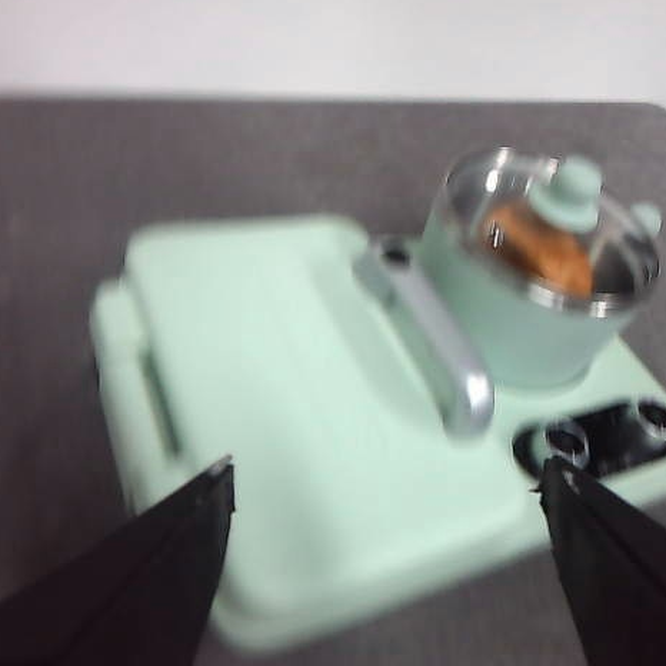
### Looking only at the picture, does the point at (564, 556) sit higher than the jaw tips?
no

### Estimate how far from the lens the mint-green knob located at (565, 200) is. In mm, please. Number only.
414

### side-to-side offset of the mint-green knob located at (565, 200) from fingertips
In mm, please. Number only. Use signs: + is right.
111

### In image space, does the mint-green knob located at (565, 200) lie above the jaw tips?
yes

